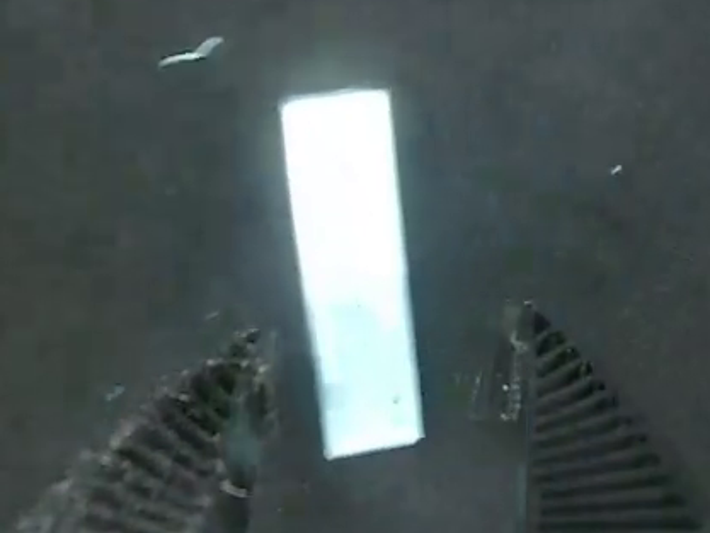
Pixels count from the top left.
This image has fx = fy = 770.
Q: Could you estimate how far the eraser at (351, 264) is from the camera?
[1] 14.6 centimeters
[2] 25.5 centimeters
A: 1
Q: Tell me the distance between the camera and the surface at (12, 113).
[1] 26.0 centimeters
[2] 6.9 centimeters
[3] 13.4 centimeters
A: 3
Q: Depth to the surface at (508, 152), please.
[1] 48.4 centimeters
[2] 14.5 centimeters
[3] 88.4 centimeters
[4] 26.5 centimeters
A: 2
